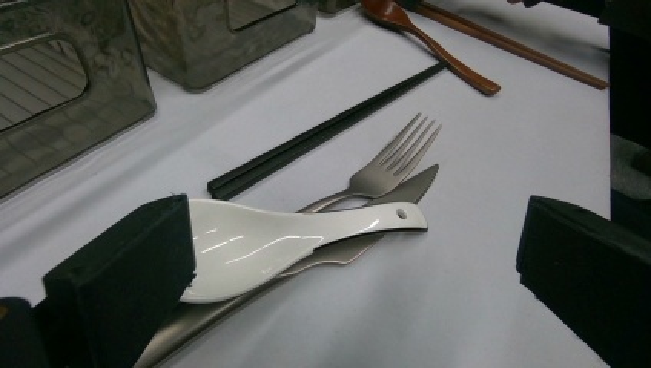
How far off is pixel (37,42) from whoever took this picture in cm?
13.6cm
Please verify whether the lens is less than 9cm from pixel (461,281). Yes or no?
no
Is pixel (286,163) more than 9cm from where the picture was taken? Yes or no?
yes
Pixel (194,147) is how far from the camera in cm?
19.3cm
